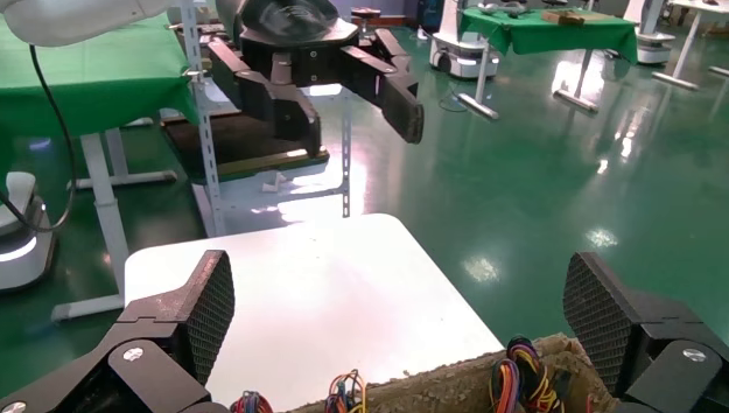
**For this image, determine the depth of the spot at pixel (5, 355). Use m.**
Approximately 1.46 m

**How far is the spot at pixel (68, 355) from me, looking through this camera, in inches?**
Approximately 58 in

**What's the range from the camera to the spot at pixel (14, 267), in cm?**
Approximately 165 cm

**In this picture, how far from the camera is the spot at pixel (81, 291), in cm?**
Approximately 172 cm

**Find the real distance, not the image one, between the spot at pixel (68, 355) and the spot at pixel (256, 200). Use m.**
Approximately 0.74 m

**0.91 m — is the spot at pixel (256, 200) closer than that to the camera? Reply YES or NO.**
NO

